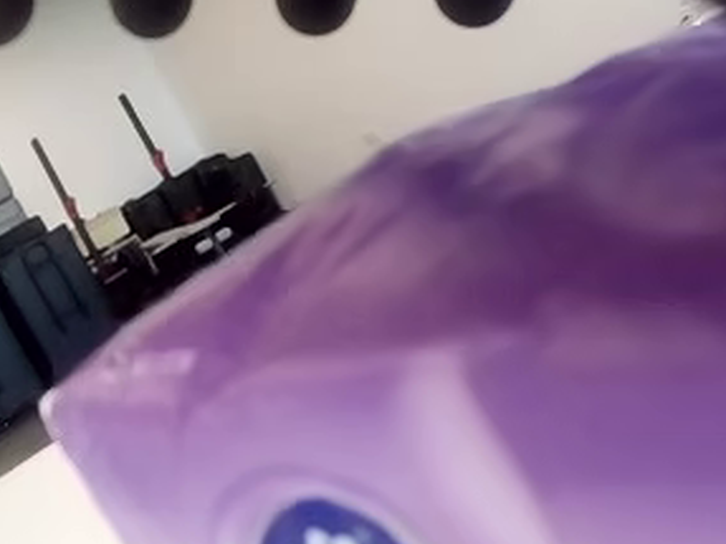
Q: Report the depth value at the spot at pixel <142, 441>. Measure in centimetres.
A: It's roughly 11.1 cm from the lens.
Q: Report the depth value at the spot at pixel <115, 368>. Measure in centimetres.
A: It's roughly 12.3 cm from the lens.
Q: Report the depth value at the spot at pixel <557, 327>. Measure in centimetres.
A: It's roughly 6.1 cm from the lens.
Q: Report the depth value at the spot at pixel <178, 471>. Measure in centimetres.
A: It's roughly 10.5 cm from the lens.
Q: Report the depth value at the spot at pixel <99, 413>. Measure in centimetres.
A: It's roughly 12.1 cm from the lens.
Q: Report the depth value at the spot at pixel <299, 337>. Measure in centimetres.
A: It's roughly 8.7 cm from the lens.
